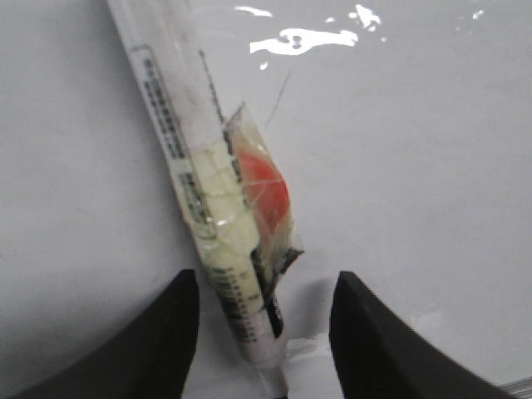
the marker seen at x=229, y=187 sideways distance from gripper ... 0.008 m to the left
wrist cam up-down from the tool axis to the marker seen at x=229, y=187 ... 0.038 m up
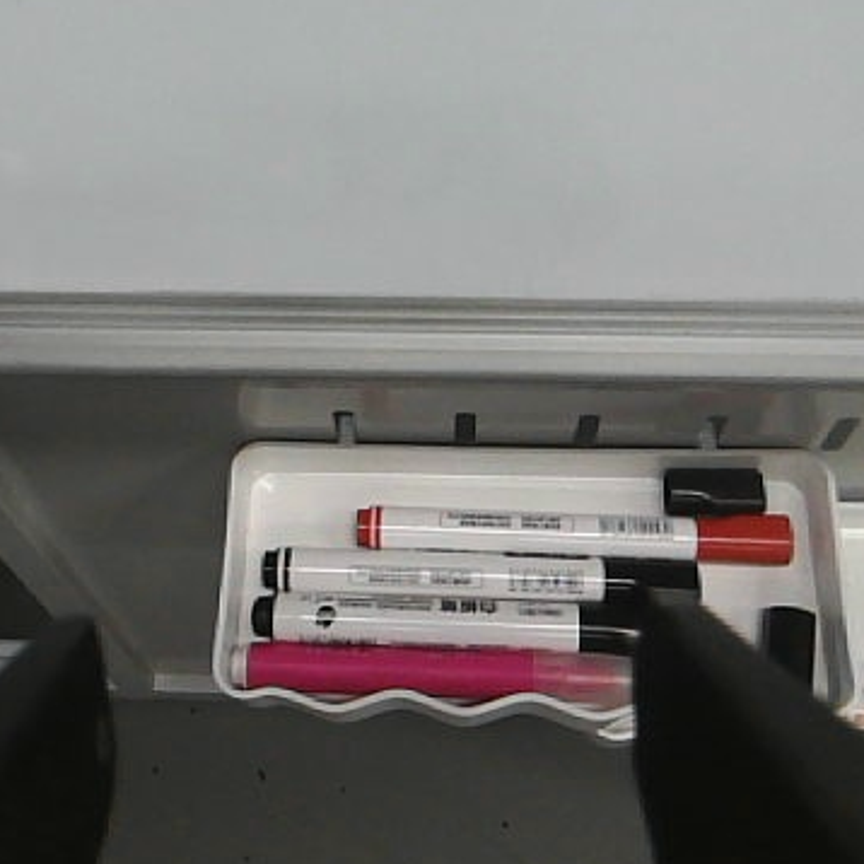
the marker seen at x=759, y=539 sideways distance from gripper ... 0.129 m to the right
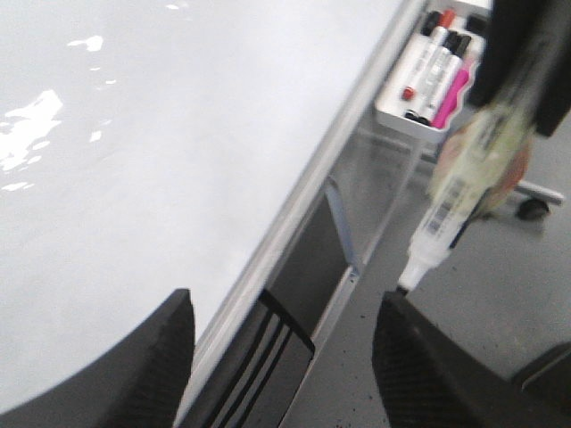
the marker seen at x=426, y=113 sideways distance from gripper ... 0.165 m to the right
